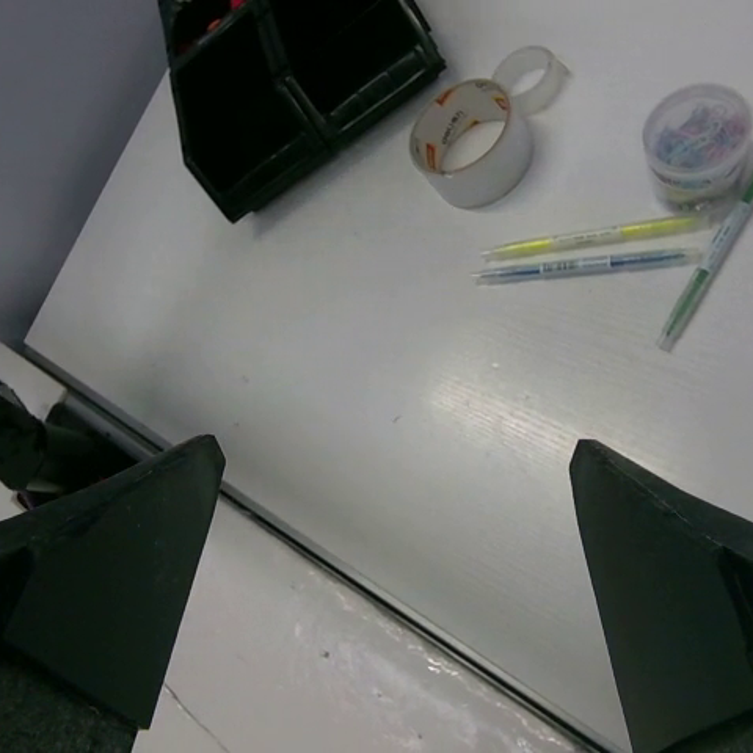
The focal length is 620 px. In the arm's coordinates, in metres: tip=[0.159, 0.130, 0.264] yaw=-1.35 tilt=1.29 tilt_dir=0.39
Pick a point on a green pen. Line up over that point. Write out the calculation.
Green pen: at (725, 239)
Spot straight below the gripper: (623, 544)
Offset right in the picture ≈ 0.082 m
Offset up in the picture ≈ 0.173 m
Picture right, in the arm's axes = (cos(yaw), sin(yaw)) = (cos(-1.35), sin(-1.35)) = (0.219, -0.976)
Picture up, in the arm's axes = (-sin(yaw), cos(yaw)) = (0.976, 0.219)
Move = offset right × picture right + offset up × picture up = 0.082 × (0.219, -0.976) + 0.173 × (0.976, 0.219) = (0.187, -0.042) m
Goal = tip + move = (0.159, 0.130) + (0.187, -0.042) = (0.346, 0.088) m
Length of the move = √(0.187² + (-0.042)²) = 0.192 m
Lined up already (within 0.02 m)? 0.192 ≥ 0.02, so no
